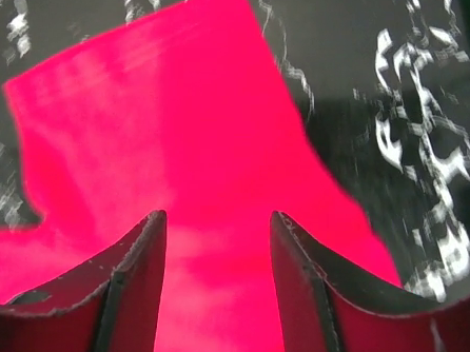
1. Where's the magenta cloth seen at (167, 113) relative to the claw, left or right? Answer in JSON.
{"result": "left"}
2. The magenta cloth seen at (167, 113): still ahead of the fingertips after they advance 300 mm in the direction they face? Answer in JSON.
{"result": false}
